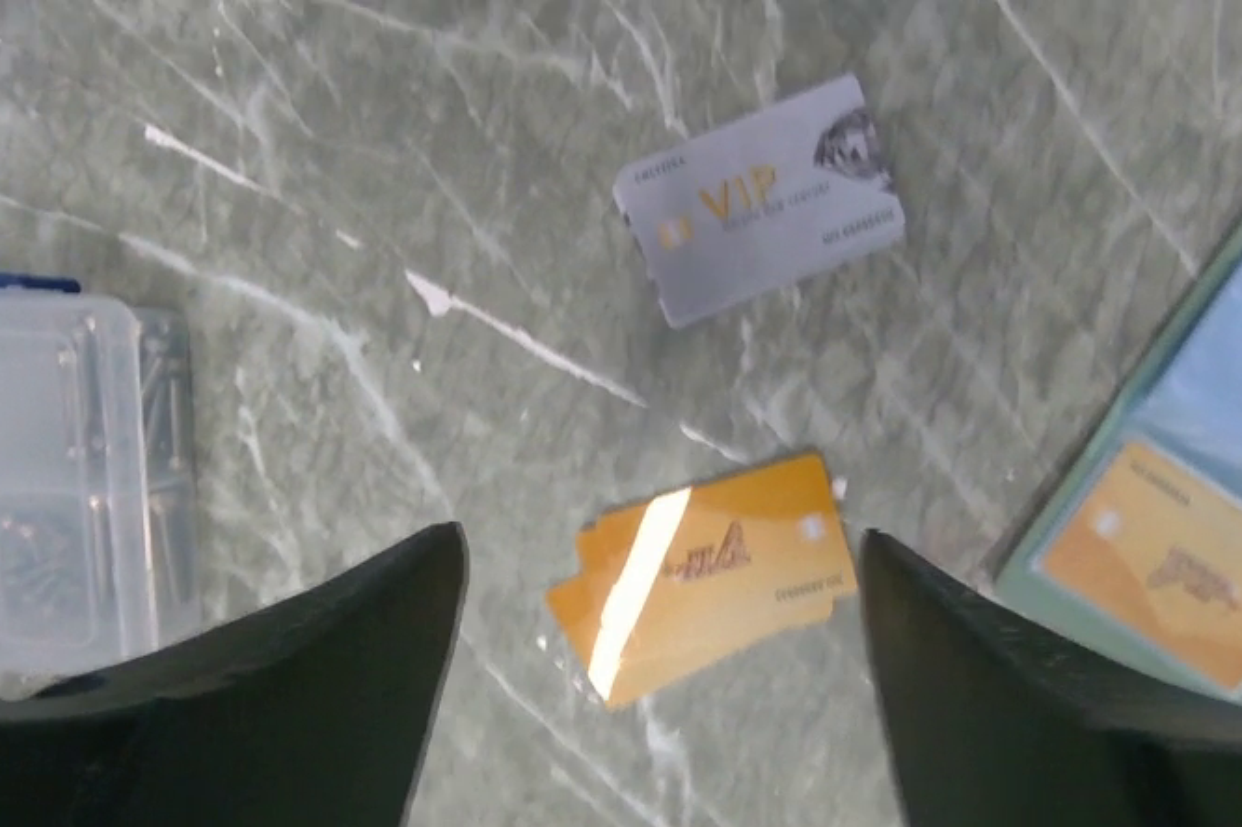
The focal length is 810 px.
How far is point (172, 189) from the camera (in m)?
0.296
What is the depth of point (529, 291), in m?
0.291
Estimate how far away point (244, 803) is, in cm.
7.7
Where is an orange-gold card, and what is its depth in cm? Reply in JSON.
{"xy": [1168, 554], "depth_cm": 27.9}
